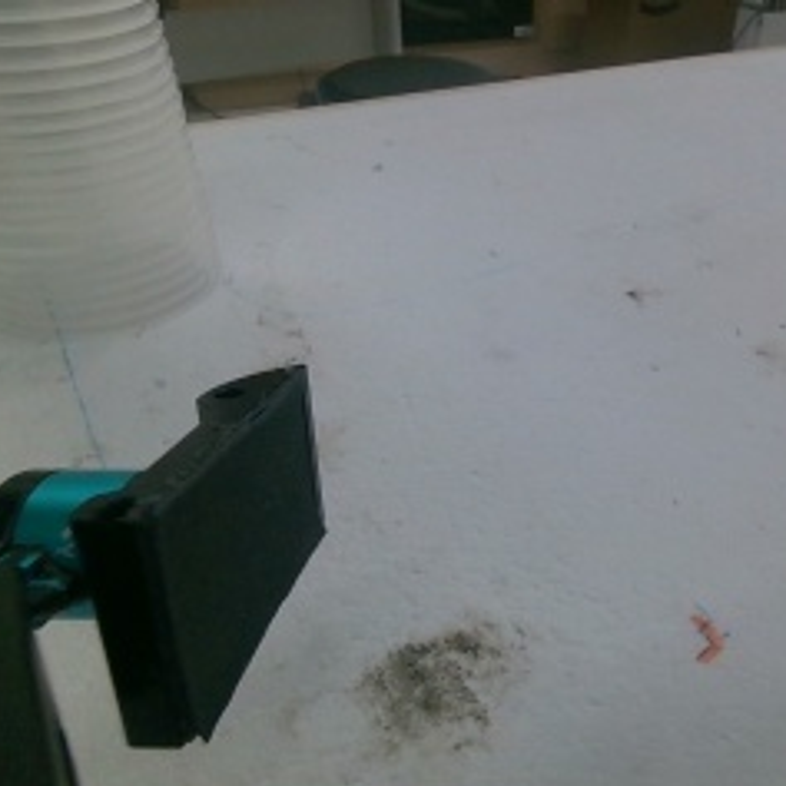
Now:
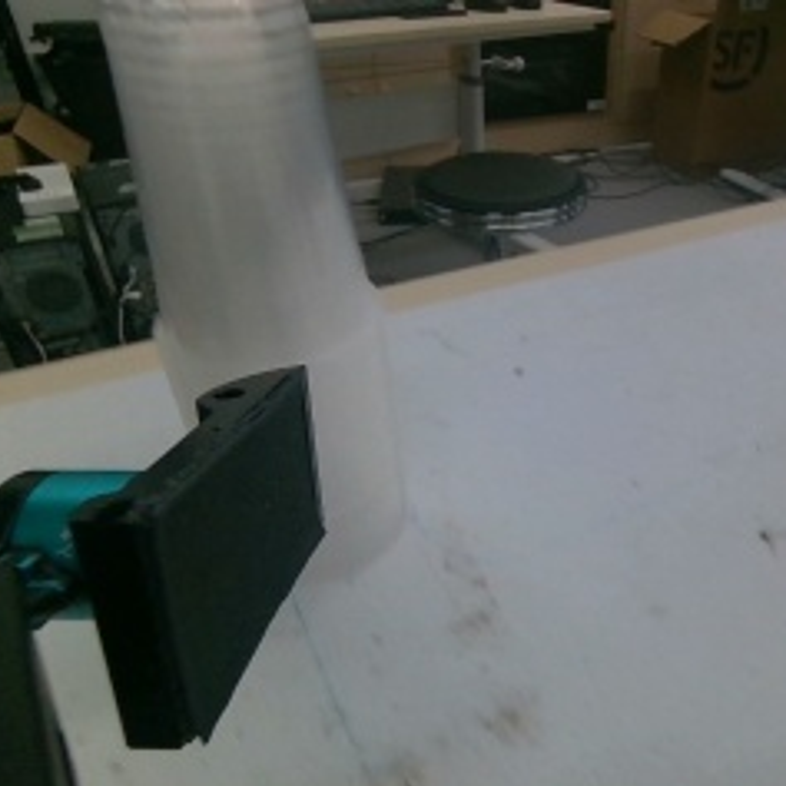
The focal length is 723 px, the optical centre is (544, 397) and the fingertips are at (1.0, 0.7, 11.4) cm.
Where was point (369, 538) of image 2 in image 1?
[169, 296]
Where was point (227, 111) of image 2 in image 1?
out of view
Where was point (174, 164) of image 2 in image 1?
out of view
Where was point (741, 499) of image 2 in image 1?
[612, 264]
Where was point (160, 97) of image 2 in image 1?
out of view
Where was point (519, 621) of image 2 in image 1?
[334, 364]
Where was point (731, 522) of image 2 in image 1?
[598, 283]
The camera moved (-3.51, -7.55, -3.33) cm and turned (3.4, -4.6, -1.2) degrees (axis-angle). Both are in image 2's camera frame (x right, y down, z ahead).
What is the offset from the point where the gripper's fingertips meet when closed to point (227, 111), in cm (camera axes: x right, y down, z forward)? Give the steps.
In image 1: out of view, so can't triangulate
Estimated depth ≈ 17.5 cm
Right of the camera = (x − centre x) × depth ÷ focal length = (227 − 544) × 17.5 ÷ 723 = -7.7 cm
Down from the camera = (y − centre y) × depth ÷ focal length = (111 − 397) × 17.5 ÷ 723 = -6.9 cm
Offset = (right, down, depth) − fingertips = (-7.7, -6.9, 17.5) − (1.0, 0.7, 11.4) = (-8.7, -7.6, 6.1) cm
Between the fingers? no
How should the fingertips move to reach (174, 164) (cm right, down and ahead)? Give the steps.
In image 1: out of view, so can't triangulate
Estimated depth ≈ 18.0 cm
Right of the camera = (x − centre x) × depth ÷ focal length = (174 − 544) × 18.0 ÷ 723 = -9.2 cm
Down from the camera = (y − centre y) × depth ÷ focal length = (164 − 397) × 18.0 ÷ 723 = -5.8 cm
Offset = (right, down, depth) − fingertips = (-9.2, -5.8, 18.0) − (1.0, 0.7, 11.4) = (-10.2, -6.5, 6.6) cm
Between the fingers? no
